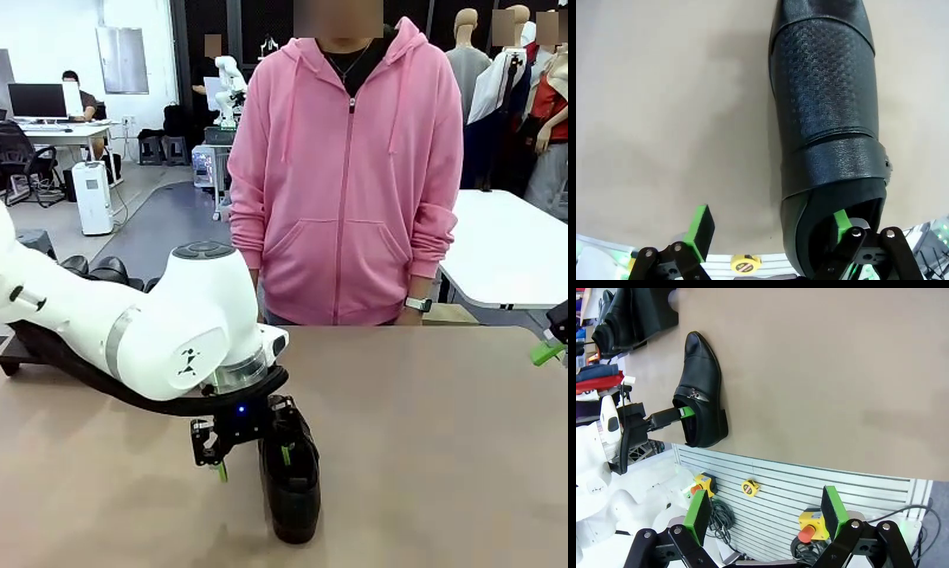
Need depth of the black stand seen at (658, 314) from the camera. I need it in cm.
45.5

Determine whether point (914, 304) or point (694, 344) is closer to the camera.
point (914, 304)

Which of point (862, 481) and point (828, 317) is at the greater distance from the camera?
point (862, 481)

